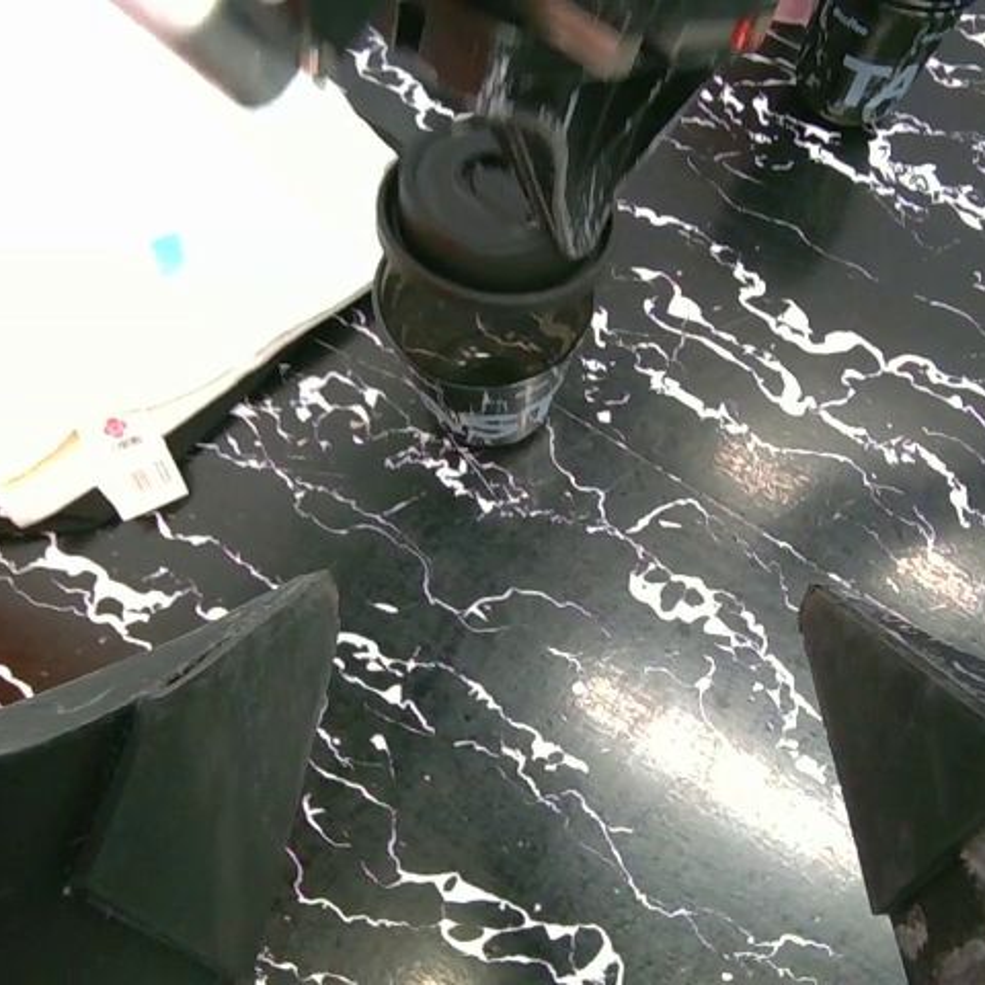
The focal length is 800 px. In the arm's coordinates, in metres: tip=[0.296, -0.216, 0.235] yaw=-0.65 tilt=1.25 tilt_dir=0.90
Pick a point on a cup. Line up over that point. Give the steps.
Cup: pixel (867, 50)
Going straight down, the gripper lands at: (537, 729)
Error right in the picture ≈ 0.164 m
Error up in the picture ≈ 0.352 m
Picture right, in the arm's axes = (cos(yaw), sin(yaw)) = (cos(-0.65), sin(-0.65)) = (0.796, -0.605)
Picture up, in the arm's axes = (-sin(yaw), cos(yaw)) = (0.605, 0.796)
Move = error right × picture right + error up × picture up = 0.164 × (0.796, -0.605) + 0.352 × (0.605, 0.796) = (0.344, 0.181) m
Target = tip + move = (0.296, -0.216) + (0.344, 0.181) = (0.640, -0.035) m
Length of the move = √(0.344² + 0.181²) = 0.389 m
Lined up before the move (within 0.02 m)? 0.389 ≥ 0.02, so no
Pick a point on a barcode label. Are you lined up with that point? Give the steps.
Barcode label: pixel (138, 473)
Going straight down, the gripper lands at: (537, 729)
Error right in the picture ≈ -0.185 m
Error up in the picture ≈ 0.105 m
Picture right, in the arm's axes = (cos(yaw), sin(yaw)) = (cos(-0.65), sin(-0.65)) = (0.796, -0.605)
Picture up, in the arm's axes = (-sin(yaw), cos(yaw)) = (0.605, 0.796)
Move = error right × picture right + error up × picture up = -0.185 × (0.796, -0.605) + 0.105 × (0.605, 0.796) = (-0.084, 0.196) m
Target = tip + move = (0.296, -0.216) + (-0.084, 0.196) = (0.212, -0.020) m
Length of the move = √((-0.084)² + 0.196²) = 0.213 m
Lined up (within 0.02 m)? 0.213 ≥ 0.02, so no
